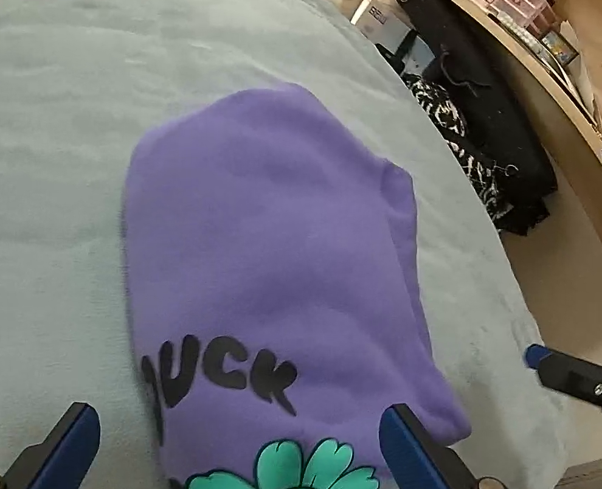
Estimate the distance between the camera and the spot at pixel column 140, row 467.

0.170m.

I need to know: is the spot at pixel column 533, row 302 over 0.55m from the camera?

Yep.

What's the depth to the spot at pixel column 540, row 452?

0.340m.

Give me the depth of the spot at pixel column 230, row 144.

0.217m.

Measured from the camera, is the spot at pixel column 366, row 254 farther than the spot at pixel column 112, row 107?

Nope.

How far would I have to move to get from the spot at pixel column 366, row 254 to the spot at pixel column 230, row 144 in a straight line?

0.115m.

